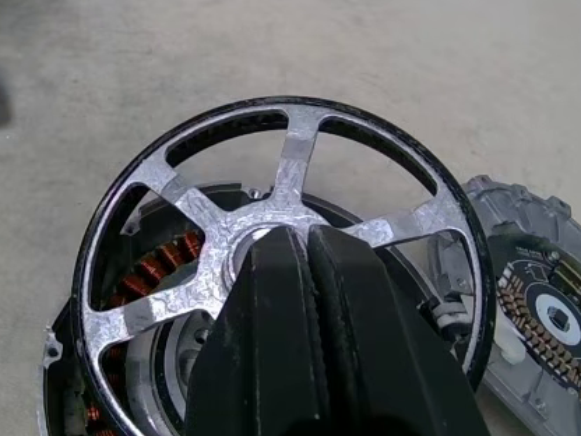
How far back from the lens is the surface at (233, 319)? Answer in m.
0.070
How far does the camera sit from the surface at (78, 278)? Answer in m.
0.099
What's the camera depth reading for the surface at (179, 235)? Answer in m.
0.113
